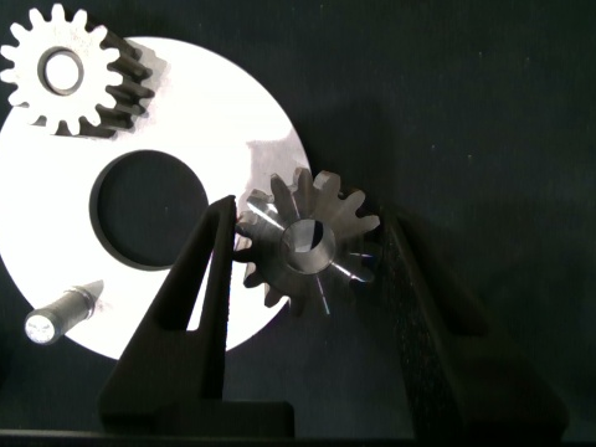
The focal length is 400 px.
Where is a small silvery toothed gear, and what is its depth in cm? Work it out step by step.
Position in the image: (78, 72)
Endpoints: (37, 123), (105, 29)
Apparent span = sqrt((105 - 37)**2 + (123 - 29)**2) = 116 px
True span ~ 4.0 cm
Depth = focal length * true span / apparent span = 400 * 4.0 / 116 = 13.8 cm
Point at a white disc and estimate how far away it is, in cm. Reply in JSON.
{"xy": [214, 122], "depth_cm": 15.8}
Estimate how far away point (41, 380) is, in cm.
18.8
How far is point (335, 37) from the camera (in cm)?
15.9
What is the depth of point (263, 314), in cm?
16.8
